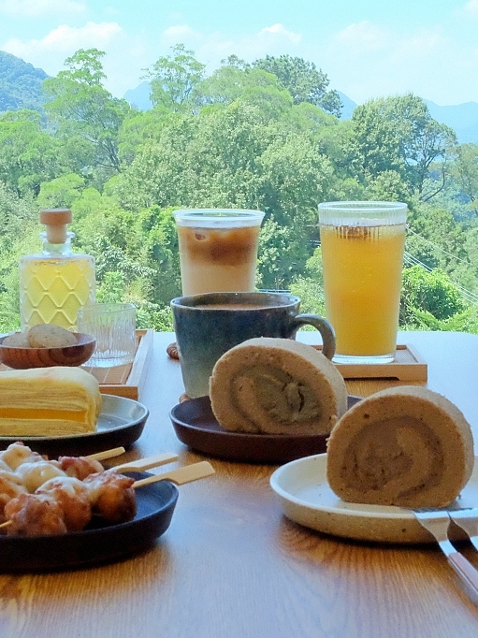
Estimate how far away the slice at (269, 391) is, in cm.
92.3
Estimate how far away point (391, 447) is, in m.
0.737
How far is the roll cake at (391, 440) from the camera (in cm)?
75.1
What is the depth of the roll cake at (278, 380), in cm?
92.3
